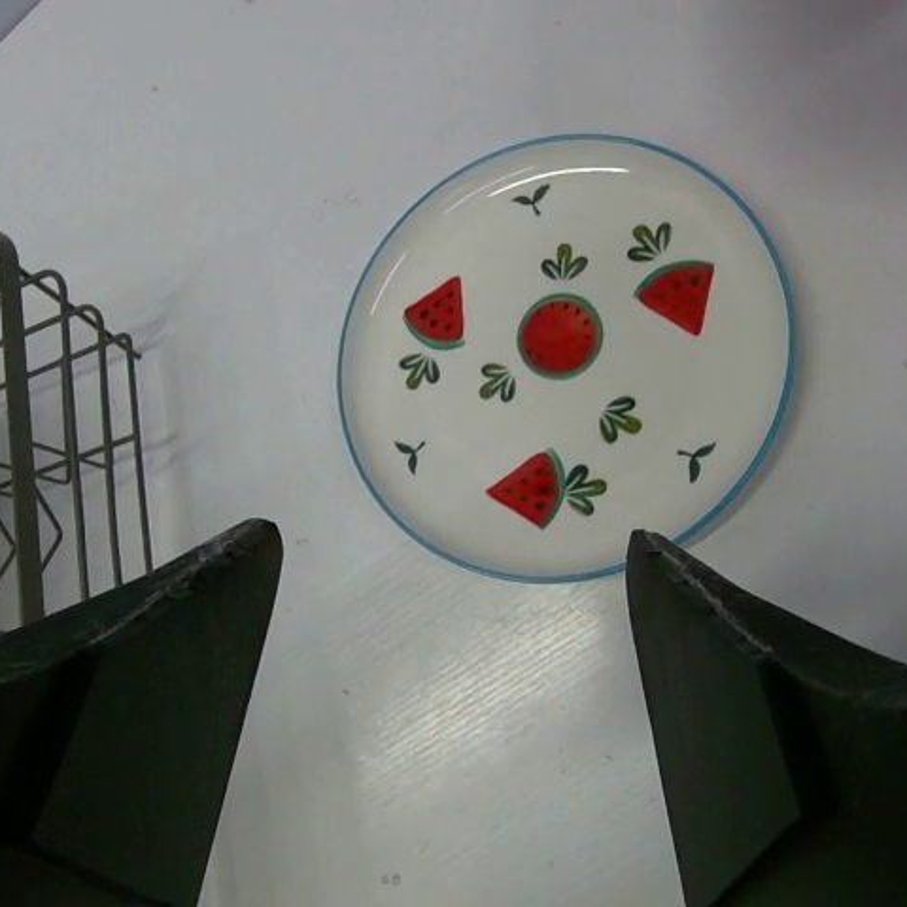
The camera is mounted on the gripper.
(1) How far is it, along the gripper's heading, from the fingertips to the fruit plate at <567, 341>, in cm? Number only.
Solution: 17.5
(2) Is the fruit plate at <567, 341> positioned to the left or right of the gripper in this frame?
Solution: right
